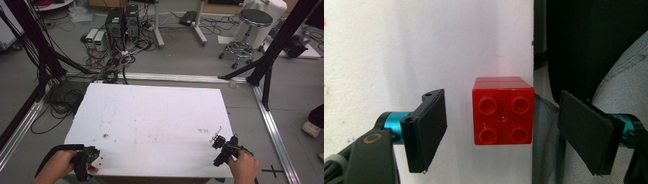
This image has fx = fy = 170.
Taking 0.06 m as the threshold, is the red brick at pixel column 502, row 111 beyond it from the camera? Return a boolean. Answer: True
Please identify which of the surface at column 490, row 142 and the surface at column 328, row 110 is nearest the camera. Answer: surface at column 490, row 142
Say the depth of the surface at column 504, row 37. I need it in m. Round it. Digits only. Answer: 0.12
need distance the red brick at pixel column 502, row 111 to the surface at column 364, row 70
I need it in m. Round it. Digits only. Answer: 0.12
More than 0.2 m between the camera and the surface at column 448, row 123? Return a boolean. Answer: False
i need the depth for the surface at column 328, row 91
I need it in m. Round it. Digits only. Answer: 0.14
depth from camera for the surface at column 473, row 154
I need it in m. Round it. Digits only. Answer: 0.14
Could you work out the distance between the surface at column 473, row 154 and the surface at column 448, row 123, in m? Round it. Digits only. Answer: 0.03
